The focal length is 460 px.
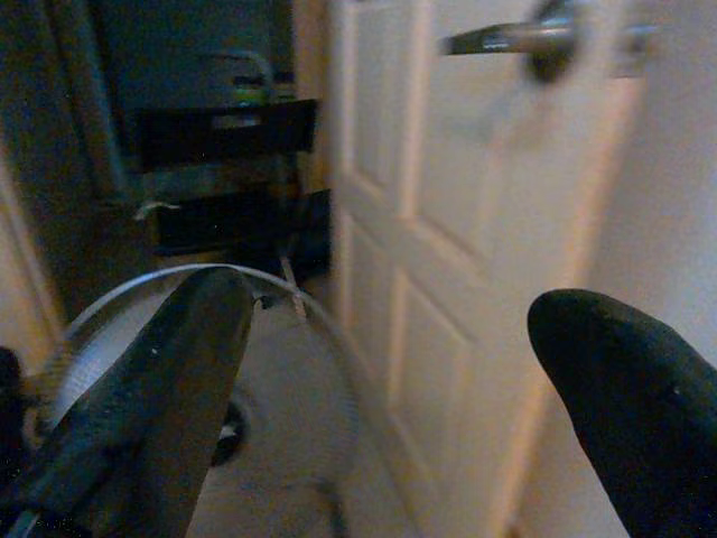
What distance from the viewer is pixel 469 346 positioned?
0.564 meters

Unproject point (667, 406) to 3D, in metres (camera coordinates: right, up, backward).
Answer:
(0.044, -0.020, -0.065)

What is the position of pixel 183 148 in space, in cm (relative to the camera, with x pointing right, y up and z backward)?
(-34.3, 22.4, -88.8)

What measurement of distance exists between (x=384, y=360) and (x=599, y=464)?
32.24 inches

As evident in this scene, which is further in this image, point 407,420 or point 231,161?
point 231,161

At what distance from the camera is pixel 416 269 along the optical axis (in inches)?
27.02

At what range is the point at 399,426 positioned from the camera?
85.6cm

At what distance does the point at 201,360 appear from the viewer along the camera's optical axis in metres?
0.074

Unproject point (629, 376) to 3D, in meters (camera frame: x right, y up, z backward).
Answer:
(0.043, -0.018, -0.072)

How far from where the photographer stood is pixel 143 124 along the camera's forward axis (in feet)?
2.774

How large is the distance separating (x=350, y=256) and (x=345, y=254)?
0.040 metres

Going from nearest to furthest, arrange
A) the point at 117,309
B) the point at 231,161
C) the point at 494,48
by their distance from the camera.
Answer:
the point at 494,48 < the point at 117,309 < the point at 231,161

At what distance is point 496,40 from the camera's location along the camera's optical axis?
14.13 inches

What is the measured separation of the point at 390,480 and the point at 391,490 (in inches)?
0.92

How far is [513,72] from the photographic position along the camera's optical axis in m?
0.415

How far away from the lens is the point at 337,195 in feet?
3.415

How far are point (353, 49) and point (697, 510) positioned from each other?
88.4 centimetres

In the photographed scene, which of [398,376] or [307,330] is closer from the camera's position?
[307,330]

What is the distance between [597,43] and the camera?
330 millimetres

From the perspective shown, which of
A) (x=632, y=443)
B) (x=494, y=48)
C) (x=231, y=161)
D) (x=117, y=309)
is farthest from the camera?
(x=231, y=161)

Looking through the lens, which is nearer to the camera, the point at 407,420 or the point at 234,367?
the point at 234,367

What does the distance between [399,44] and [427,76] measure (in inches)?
3.96

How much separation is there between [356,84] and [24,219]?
73.2cm
